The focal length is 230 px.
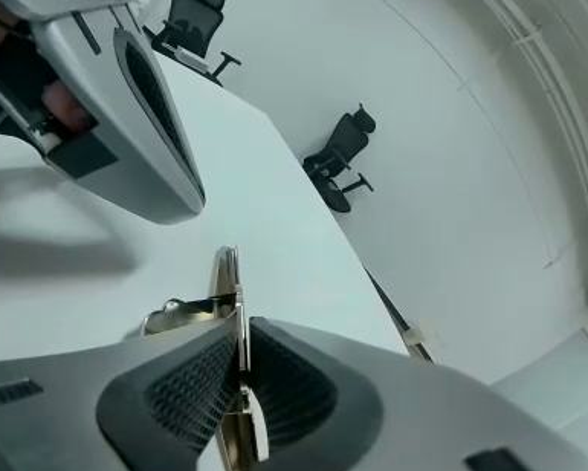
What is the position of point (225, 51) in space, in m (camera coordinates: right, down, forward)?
(-0.710, -2.078, 2.017)

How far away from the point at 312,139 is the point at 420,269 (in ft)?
6.313

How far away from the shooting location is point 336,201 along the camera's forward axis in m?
2.100

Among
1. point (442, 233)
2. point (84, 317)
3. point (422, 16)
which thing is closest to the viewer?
point (84, 317)

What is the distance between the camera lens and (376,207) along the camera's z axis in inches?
96.74

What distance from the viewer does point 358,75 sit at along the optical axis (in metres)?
1.909

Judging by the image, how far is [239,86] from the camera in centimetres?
218.5

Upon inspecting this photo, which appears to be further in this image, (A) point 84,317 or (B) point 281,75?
(B) point 281,75

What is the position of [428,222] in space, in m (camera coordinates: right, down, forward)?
(1.446, -0.106, 2.385)

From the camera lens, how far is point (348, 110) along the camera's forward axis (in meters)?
2.082

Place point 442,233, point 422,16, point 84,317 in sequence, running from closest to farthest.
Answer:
1. point 84,317
2. point 422,16
3. point 442,233

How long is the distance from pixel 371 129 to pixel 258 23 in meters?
1.651

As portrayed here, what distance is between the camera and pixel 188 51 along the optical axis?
1327 millimetres

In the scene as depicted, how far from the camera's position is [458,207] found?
2234 millimetres

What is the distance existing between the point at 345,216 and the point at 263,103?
154.6cm

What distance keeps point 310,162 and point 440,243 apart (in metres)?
1.696

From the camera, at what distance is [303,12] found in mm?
1699

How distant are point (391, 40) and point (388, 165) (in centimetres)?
122.6

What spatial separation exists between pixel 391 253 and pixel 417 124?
1.392 m

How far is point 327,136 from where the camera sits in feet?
7.354

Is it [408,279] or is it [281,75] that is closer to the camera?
[281,75]

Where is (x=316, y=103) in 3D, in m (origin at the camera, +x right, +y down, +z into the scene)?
(0.272, -1.319, 2.112)

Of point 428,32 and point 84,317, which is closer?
point 84,317
